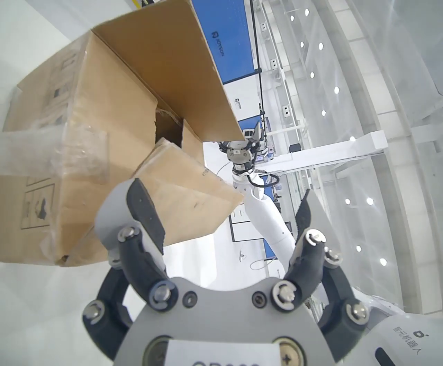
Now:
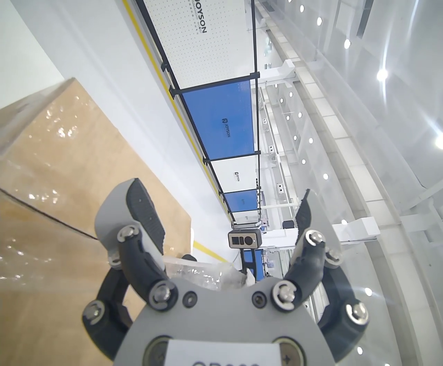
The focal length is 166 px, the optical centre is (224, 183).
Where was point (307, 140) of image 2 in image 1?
[316, 46]
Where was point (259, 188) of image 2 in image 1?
[263, 113]
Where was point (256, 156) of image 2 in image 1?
[257, 75]
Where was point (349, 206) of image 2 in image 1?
[359, 122]
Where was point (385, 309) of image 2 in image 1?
[385, 215]
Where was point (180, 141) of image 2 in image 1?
hidden
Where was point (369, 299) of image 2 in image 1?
[370, 207]
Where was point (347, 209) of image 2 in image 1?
[357, 125]
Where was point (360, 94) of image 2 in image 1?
out of view
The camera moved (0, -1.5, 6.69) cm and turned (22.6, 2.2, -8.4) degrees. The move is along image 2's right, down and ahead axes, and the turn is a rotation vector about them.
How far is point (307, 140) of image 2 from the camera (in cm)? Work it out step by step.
Match in image 1: (316, 46)
Lens distortion: too large to triangulate
Estimated depth ≈ 684.0 cm
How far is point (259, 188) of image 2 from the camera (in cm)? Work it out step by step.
Match in image 1: (263, 113)
Lens distortion: small
With the camera's turn undone = (263, 113) rotated by (-22.6, -2.2, 8.4) degrees = (258, 188)
Disparity in x = 258 − 259 = -1 px, too small to triangulate
Estimated depth ≈ 390.2 cm
